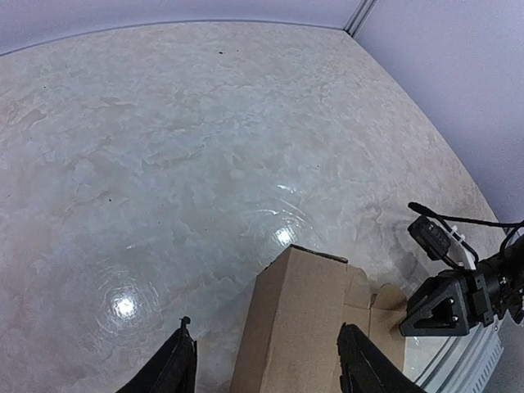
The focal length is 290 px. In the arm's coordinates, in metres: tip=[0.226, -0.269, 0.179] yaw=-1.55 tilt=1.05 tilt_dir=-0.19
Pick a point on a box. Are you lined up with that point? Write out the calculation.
Box: pixel (308, 292)
Where the gripper would land if it went straight down: (202, 351)
Offset right in the image ≈ 0.063 m
Offset up in the image ≈ 0.040 m
Image right, in the arm's axes = (cos(yaw), sin(yaw)) = (cos(-1.55), sin(-1.55)) = (0.021, -1.000)
Image up, in the arm's axes = (-sin(yaw), cos(yaw)) = (1.000, 0.021)
Move = offset right * image right + offset up * image up = 0.063 * (0.021, -1.000) + 0.040 * (1.000, 0.021) = (0.041, -0.062) m
Target = tip + move = (0.226, -0.269) + (0.041, -0.062) = (0.267, -0.331) m
Distance to move = sqrt(0.041^2 + (-0.062)^2) = 0.074 m
Lined up (within 0.02 m)? 0.074 >= 0.02, so no
